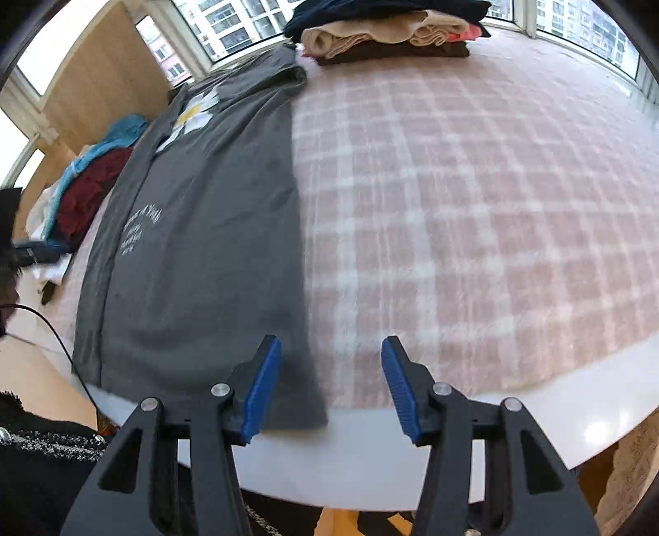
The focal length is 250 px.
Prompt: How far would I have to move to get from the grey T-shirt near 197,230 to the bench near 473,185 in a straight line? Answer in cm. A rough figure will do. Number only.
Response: 23

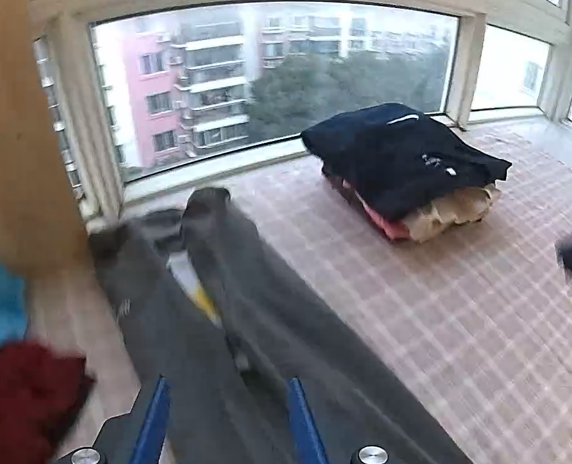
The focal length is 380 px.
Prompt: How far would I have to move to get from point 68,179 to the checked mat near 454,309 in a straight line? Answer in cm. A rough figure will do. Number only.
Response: 51

